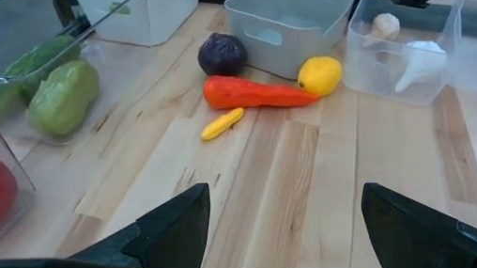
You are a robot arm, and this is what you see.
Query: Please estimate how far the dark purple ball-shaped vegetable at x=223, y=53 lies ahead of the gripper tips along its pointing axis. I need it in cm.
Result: Looks like 31.0 centimeters.
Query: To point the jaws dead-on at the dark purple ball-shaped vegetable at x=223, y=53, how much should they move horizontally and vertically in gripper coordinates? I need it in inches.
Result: Move 2.2 inches left and 1.4 inches up.
